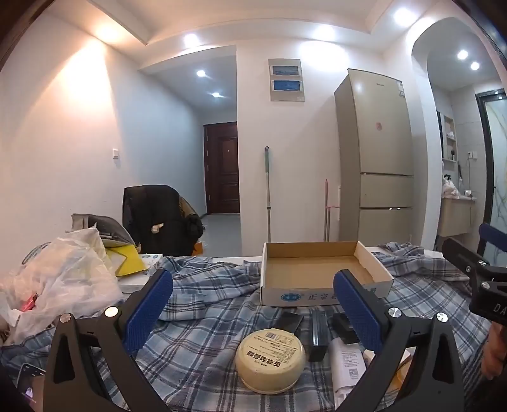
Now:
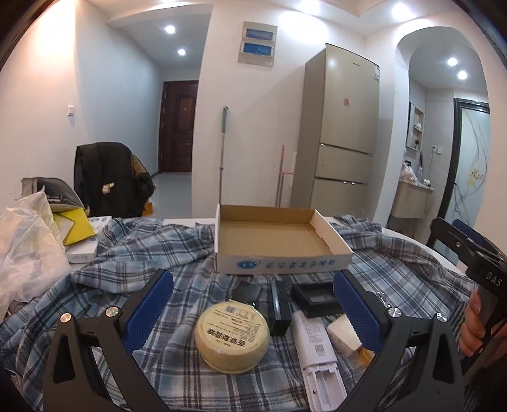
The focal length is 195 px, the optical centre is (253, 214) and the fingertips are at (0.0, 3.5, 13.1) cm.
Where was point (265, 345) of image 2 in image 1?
[300, 367]
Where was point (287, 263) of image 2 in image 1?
[329, 294]
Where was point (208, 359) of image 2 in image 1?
[245, 380]
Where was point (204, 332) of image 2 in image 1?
[244, 354]
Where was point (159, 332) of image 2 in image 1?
[202, 356]
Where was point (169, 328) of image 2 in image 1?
[212, 352]
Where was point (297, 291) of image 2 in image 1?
[337, 320]
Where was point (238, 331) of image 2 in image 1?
[275, 353]
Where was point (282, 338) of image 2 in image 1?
[320, 364]
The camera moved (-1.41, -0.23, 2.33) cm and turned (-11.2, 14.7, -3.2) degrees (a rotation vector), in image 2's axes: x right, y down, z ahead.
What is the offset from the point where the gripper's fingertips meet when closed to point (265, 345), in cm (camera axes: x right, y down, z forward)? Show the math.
Same point in image 1: (300, 367)
Lens distortion: too large to triangulate
Depth by eye ≈ 14.8 cm
Right of the camera ≈ 1.1 cm
Down from the camera ≈ 11.9 cm
From the fingertips = (right, down, depth) - fingertips = (1.1, 11.9, 14.8) - (0.0, 3.5, 13.1) = (1.1, 8.4, 1.7) cm
Between the fingers? no
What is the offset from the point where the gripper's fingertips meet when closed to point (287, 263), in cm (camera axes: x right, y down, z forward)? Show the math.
Same point in image 1: (329, 294)
Lens distortion: too large to triangulate
Depth by eye ≈ 29.2 cm
Right of the camera ≈ 5.3 cm
Down from the camera ≈ 7.6 cm
From the fingertips = (right, down, depth) - fingertips = (5.3, 7.6, 29.2) - (0.0, 3.5, 13.1) = (5.3, 4.1, 16.1) cm
Between the fingers? no
